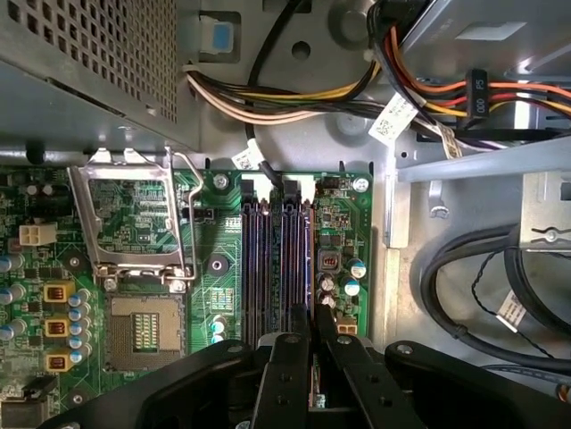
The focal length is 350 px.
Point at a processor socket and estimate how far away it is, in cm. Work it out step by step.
Location: (143, 335)
Edges: (105, 332), (184, 332)
Size in the image = 184 - 105 = 79 px
Real size: about 4.2 cm
Distance from the camera = focal length * real size / size in the image = 350 * 4.2 / 79 = 18.6 cm
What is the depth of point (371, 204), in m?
0.18
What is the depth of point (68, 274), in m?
0.18
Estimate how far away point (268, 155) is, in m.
0.19
